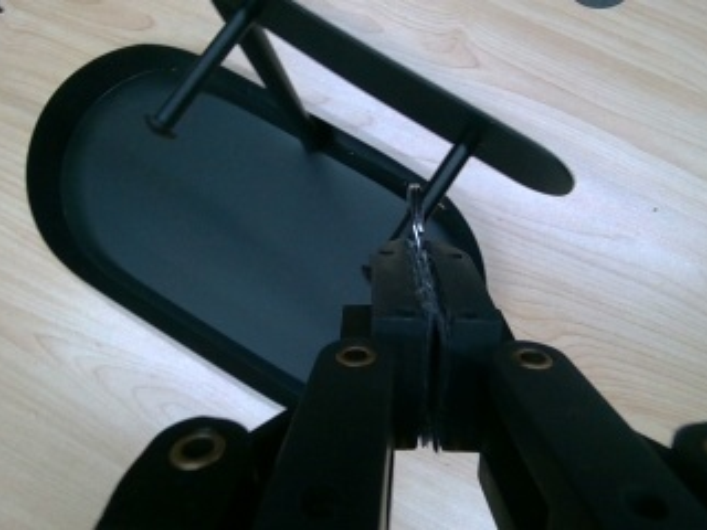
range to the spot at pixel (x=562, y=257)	29.1 cm.
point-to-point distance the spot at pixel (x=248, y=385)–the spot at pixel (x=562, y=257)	21.0 cm.
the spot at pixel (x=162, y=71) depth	31.8 cm.
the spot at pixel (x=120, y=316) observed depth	31.9 cm.
